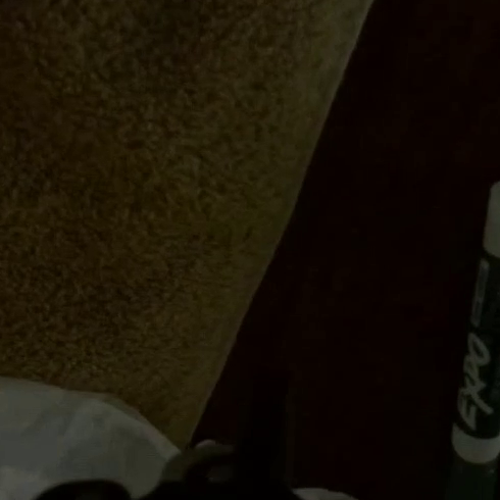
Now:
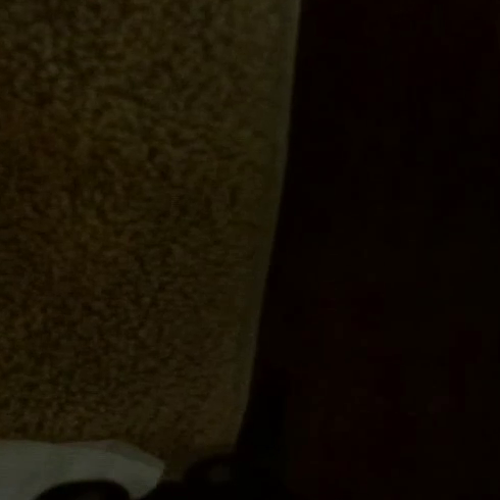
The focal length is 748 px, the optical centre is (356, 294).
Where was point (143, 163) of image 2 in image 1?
[192, 199]
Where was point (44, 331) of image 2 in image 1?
[80, 303]
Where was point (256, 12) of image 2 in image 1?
[298, 115]
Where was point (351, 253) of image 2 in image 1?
[322, 287]
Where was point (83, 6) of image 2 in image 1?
[180, 88]
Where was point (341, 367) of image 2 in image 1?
[293, 368]
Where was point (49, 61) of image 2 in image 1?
[148, 121]
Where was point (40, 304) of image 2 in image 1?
[82, 283]
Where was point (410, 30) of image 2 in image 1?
[400, 146]
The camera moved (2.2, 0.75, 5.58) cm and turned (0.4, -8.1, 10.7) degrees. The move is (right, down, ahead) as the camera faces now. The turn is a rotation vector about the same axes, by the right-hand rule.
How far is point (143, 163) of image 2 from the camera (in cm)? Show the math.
Match in image 1: (192, 199)
Lens distortion: small
Corrected for the turn = (192, 199) rotated by (-0.4, 8.1, -10.7) degrees = (286, 228)
Shift in x = 286 - 143 = 143 px
Pixels from centre = 286 - 356 = -70 px
Depth = (focal length * move right - pixels from centre * move ahead) / shift = (748 * 2.2 - (-70) * 5.58) / 143 = (1645.6 - (-390.6)) / 143 = 2036.2 / 143 = 14.2 cm
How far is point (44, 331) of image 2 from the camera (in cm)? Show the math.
Match in image 1: (80, 303)
Lens distortion: small
Corrected for the turn = (80, 303) rotated by (-0.4, 8.1, -10.7) degrees = (201, 347)
Shift in x = 201 - 44 = 157 px
Pixels from centre = 201 - 356 = -155 px
Depth = (focal length * move right - pixels from centre * move ahead) / shift = (748 * 2.2 - (-155) * 5.58) / 157 = (1645.6 - (-864.9)) / 157 = 2510.5 / 157 = 16.0 cm
